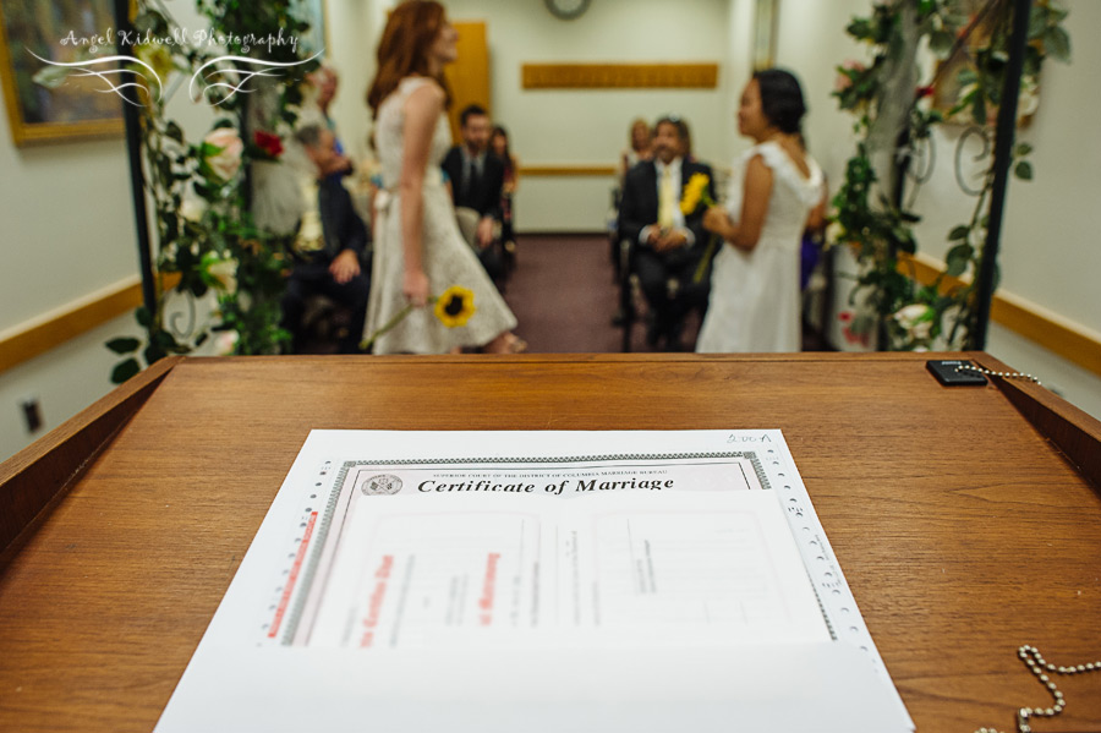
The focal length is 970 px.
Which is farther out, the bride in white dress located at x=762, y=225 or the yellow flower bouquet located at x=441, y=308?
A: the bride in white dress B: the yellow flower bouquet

A

